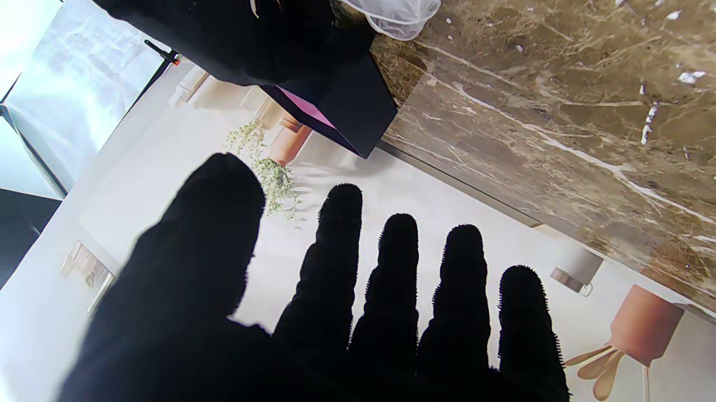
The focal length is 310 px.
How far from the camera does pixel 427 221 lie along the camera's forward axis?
1.982 ft

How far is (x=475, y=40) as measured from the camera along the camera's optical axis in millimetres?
194

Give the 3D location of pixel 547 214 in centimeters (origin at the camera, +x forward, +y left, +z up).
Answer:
(40.5, -24.6, -1.1)

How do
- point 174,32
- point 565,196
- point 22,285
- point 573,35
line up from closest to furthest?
point 573,35, point 174,32, point 565,196, point 22,285

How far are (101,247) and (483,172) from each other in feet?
3.407

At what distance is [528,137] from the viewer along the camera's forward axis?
10.24 inches

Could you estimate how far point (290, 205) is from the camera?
0.726 metres

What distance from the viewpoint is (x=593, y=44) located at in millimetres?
148

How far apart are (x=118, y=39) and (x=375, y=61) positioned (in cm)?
207.5

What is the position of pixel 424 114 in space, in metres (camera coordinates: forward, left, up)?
(0.349, -0.071, 0.105)

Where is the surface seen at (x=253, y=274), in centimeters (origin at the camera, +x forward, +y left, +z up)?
(72.2, 25.7, -16.3)

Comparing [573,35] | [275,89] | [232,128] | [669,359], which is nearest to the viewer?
[573,35]

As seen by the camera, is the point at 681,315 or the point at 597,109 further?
the point at 681,315

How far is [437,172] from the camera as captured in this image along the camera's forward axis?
59.9 cm

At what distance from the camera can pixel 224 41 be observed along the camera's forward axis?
177mm

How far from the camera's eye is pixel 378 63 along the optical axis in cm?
30.0

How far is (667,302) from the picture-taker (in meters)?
0.445

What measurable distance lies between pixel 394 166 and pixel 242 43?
49.3 cm

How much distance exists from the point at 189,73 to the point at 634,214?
3.860 feet

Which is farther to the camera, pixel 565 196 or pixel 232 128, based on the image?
pixel 232 128

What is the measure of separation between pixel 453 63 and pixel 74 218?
1.240 metres

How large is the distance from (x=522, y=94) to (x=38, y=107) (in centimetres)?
269.7
